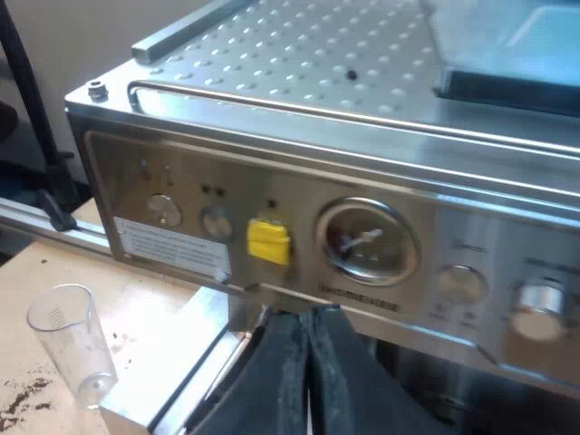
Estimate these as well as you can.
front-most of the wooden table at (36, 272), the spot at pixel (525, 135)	spot at pixel (525, 135)
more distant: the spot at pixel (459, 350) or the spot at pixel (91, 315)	spot at pixel (91, 315)
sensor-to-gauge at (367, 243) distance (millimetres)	239
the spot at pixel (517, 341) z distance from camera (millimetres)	231
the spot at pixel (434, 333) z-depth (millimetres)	250
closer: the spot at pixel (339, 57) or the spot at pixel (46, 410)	spot at pixel (339, 57)
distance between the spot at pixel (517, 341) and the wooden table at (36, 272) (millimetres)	595
